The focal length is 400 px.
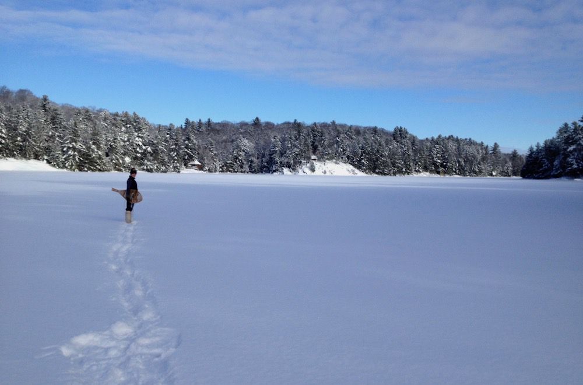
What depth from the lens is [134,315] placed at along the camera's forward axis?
14.7 ft

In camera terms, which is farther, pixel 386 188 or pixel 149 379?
pixel 386 188

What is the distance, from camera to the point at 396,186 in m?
38.3

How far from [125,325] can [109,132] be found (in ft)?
244

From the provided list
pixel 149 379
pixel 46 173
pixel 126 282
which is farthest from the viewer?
pixel 46 173

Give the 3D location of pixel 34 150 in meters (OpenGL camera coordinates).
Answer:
(-42.13, 6.84, -65.50)

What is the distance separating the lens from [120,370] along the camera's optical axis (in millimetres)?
3340

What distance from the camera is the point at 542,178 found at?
262 ft

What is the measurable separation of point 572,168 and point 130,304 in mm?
79921

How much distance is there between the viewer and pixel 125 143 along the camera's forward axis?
237ft

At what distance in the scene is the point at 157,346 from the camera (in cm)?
373

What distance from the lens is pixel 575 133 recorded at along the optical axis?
222 feet

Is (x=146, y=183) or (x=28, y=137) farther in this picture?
(x=28, y=137)

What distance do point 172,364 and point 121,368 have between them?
1.36 feet

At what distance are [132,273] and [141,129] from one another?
7725 centimetres

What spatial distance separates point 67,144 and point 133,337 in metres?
66.0

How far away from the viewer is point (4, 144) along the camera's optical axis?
195 feet

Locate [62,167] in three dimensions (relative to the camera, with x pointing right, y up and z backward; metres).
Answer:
(-35.39, 3.91, -61.59)

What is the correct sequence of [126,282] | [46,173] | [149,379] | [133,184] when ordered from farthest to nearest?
[46,173]
[133,184]
[126,282]
[149,379]

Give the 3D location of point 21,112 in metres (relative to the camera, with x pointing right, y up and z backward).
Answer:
(-44.19, 13.04, -65.44)

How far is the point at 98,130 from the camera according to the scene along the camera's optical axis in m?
65.7

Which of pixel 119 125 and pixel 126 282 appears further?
pixel 119 125

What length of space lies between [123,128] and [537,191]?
68.4 m
